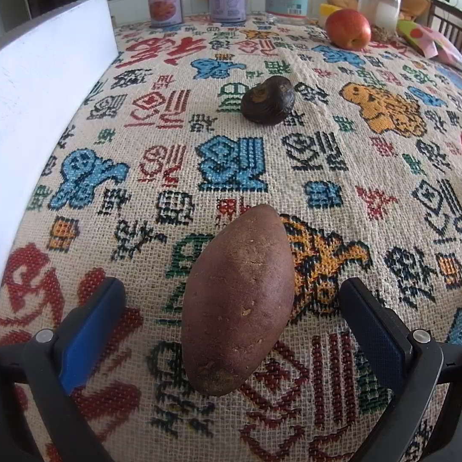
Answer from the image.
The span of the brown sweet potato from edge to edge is thirty-nine millimetres.
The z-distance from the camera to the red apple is two hundred seventy-three millimetres.
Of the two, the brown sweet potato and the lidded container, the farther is the lidded container.
